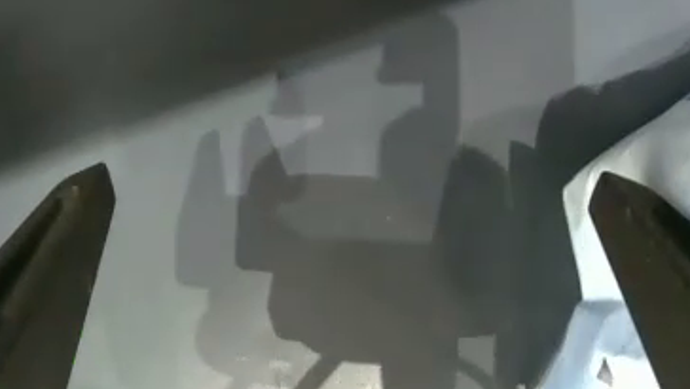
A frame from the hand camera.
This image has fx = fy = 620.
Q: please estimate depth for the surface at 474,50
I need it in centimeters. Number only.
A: 22.5
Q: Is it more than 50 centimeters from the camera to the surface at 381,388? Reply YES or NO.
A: NO
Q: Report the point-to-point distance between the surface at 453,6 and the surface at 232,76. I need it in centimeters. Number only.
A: 8.5
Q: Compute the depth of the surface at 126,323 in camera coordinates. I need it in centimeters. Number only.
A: 22.6
